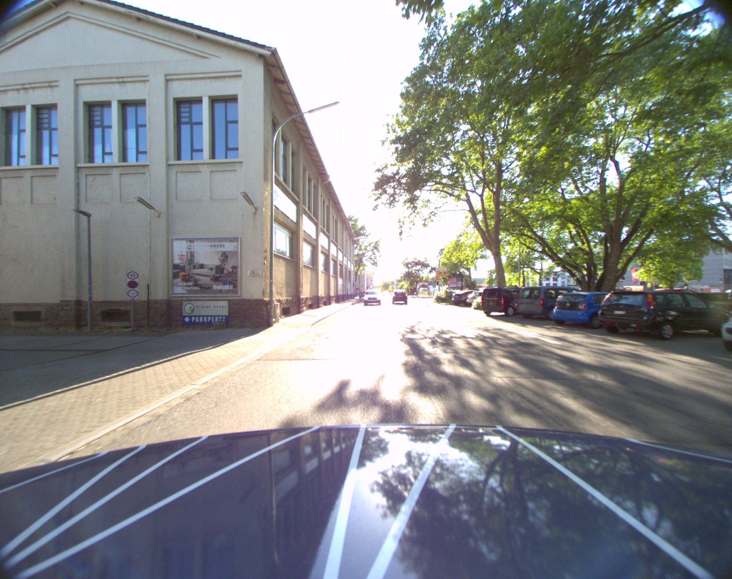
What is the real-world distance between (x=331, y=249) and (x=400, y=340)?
63.3ft

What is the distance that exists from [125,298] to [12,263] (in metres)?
6.00

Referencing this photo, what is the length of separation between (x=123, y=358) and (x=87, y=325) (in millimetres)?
6090

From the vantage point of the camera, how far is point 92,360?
7.04m

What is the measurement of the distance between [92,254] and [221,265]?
584 cm

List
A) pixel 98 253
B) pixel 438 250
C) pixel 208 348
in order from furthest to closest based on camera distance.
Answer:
pixel 438 250 > pixel 98 253 > pixel 208 348

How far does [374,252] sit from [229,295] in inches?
2406

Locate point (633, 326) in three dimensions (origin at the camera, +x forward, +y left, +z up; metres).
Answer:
(8.43, -8.48, -1.17)

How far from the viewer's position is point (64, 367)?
625 cm

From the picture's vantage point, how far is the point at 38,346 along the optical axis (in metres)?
8.75

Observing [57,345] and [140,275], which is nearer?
[57,345]

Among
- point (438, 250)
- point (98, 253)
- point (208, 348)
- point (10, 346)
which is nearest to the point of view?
point (208, 348)

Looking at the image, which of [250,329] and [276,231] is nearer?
[250,329]

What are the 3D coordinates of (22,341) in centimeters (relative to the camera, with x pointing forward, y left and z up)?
(959, 1272, -191)

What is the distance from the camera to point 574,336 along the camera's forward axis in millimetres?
9450

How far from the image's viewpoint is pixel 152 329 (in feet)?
36.1

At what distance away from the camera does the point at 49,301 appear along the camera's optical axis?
11.4m

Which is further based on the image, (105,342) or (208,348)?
(105,342)

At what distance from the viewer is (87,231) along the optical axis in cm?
1104

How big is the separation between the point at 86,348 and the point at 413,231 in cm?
2299

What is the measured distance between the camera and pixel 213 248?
11.0m

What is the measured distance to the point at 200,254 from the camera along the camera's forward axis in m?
11.0

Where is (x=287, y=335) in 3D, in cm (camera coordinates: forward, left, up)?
(1027, 308, -180)
